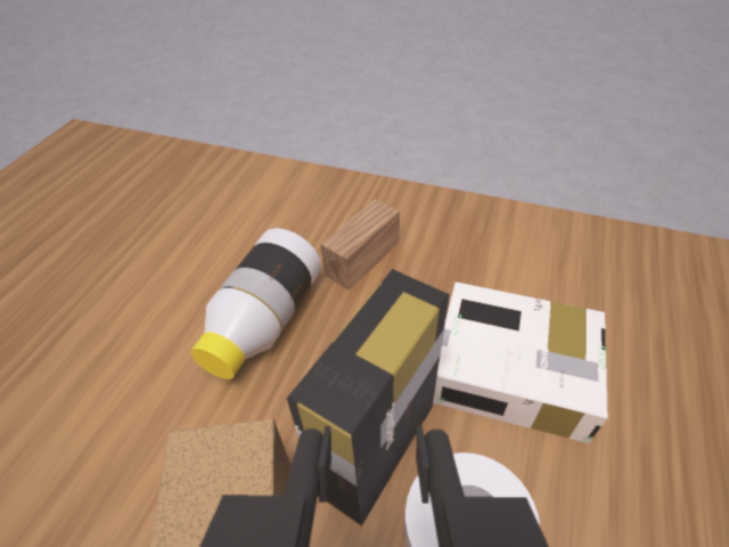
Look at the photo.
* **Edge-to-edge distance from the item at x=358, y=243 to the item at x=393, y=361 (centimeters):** 8
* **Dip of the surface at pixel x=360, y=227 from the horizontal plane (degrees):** 0
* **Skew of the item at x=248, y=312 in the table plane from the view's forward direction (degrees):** 25
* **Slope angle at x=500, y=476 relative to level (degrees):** 0
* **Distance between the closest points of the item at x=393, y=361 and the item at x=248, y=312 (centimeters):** 7
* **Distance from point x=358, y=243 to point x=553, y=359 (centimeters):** 15
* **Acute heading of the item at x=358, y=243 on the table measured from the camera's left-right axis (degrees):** 51
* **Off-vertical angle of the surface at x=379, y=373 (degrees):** 90
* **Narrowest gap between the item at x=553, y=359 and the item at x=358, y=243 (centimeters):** 7
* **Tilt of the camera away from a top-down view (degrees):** 42
